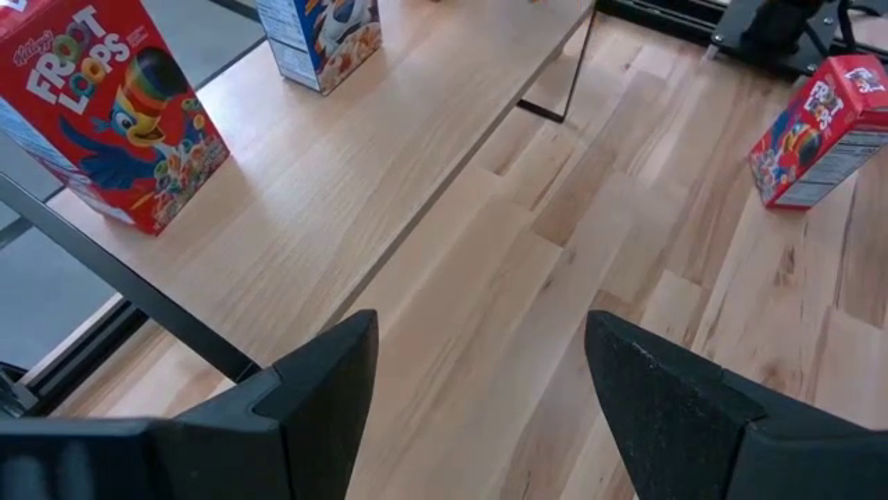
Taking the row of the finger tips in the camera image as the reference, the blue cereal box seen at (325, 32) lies above it.
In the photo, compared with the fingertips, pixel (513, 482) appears lower.
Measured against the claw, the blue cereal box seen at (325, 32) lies left.
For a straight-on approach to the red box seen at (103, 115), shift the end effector 170 mm left and 45 mm up.
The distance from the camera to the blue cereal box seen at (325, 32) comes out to 288 mm.
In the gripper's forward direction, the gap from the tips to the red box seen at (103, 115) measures 119 mm.
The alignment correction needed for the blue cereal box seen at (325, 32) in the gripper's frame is 89 mm left and 91 mm up.
